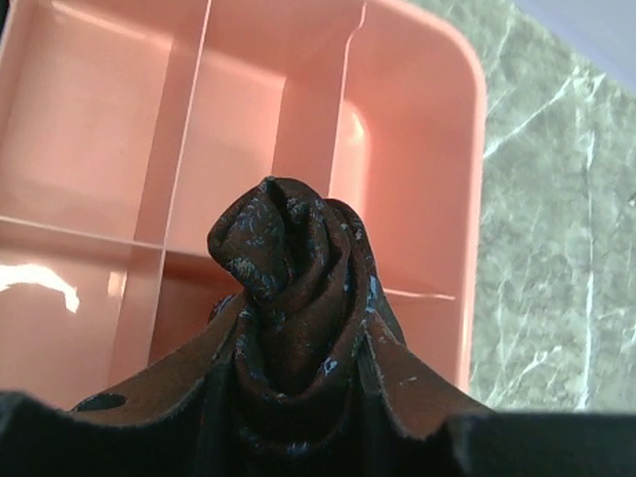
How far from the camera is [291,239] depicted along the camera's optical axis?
12.4 cm

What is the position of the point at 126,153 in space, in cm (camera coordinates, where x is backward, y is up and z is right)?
(-24.6, 3.8, -8.7)

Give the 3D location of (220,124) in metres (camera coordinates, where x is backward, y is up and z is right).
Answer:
(-0.269, 0.056, -0.048)

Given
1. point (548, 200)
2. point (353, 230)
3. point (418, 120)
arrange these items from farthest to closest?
1. point (548, 200)
2. point (418, 120)
3. point (353, 230)

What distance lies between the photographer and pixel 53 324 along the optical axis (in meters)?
0.22

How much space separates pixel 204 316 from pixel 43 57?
0.13 metres

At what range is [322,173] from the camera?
237 millimetres

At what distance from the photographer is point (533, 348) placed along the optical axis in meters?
0.36

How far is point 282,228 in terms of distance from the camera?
0.12 meters

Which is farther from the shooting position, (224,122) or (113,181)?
(224,122)

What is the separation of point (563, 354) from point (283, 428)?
12.92 inches

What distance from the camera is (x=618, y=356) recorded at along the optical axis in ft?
1.31

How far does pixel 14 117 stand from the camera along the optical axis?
0.743 feet

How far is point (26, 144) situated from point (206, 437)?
0.648 ft

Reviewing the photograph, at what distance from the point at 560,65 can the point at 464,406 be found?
0.40 metres

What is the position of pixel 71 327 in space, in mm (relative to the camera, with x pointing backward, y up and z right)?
(-226, -37, -103)

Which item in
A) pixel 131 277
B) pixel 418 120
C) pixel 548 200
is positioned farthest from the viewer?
pixel 548 200

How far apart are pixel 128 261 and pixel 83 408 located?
16.1 centimetres

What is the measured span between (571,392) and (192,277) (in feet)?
0.91

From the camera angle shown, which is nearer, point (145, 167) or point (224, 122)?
point (145, 167)

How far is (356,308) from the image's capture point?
115mm

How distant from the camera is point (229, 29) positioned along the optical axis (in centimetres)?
24.5

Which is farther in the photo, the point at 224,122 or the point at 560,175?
the point at 560,175
